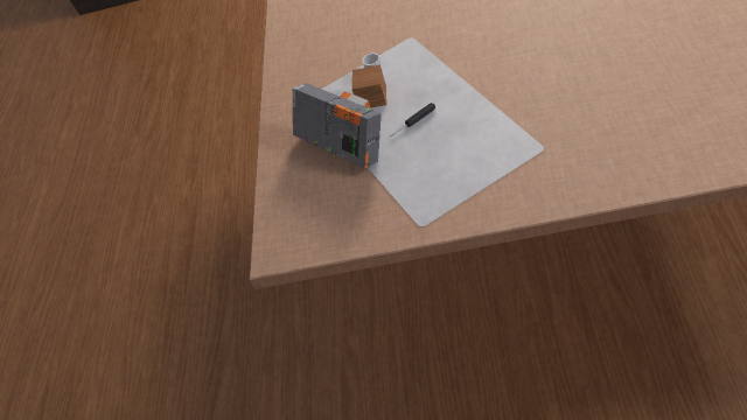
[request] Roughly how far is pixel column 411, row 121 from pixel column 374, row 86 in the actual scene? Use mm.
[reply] 88
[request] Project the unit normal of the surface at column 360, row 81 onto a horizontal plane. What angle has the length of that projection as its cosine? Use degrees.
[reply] 89
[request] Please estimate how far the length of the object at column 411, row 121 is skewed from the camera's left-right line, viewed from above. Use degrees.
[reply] 36
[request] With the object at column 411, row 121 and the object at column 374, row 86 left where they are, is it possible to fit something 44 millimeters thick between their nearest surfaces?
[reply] yes
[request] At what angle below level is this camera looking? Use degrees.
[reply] 49
